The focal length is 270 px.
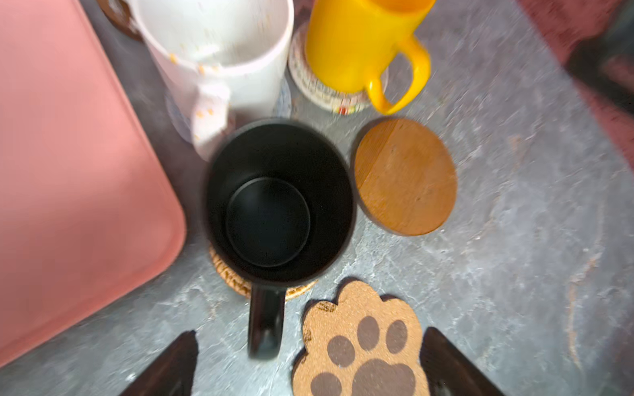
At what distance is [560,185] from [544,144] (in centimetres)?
4.7

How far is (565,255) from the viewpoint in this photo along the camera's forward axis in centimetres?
30.6

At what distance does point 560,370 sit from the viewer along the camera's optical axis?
276 millimetres

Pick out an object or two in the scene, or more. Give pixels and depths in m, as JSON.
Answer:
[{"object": "black cup", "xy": [277, 201], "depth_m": 0.227}]

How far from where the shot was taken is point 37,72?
0.207 metres

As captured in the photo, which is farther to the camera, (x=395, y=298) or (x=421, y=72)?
(x=395, y=298)

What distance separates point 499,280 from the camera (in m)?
0.279

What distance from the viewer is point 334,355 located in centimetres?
22.1

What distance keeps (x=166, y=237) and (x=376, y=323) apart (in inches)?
7.19

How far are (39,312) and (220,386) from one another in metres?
0.132

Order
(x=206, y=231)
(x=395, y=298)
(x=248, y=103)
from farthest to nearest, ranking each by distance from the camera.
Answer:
(x=395, y=298)
(x=248, y=103)
(x=206, y=231)

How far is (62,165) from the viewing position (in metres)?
0.200

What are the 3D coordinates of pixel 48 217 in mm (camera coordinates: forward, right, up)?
(192, -195, -13)

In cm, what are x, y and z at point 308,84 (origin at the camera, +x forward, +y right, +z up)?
(26.4, -0.8, 10.4)

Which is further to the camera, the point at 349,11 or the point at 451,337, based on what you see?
the point at 451,337

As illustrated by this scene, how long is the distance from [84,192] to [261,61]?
0.550ft

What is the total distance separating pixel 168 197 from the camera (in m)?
0.213

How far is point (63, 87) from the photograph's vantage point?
0.688ft
